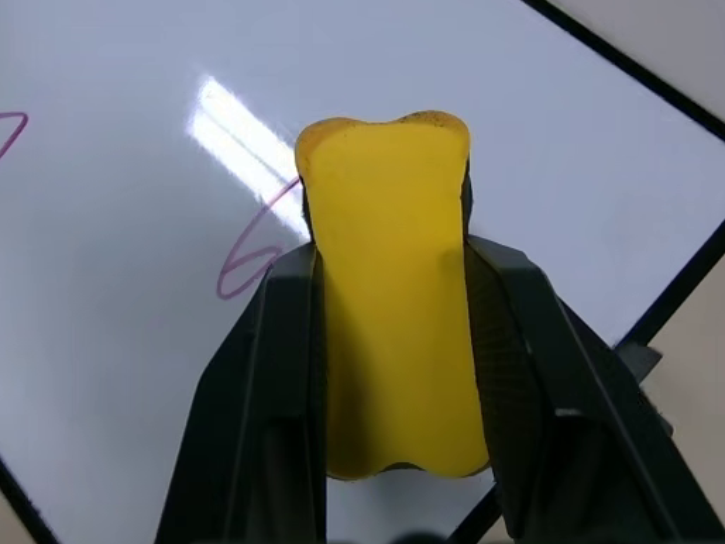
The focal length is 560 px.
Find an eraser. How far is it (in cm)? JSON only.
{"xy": [394, 298], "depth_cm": 9.4}
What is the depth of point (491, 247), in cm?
9.5
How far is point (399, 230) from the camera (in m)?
0.098
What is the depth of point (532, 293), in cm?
7.5
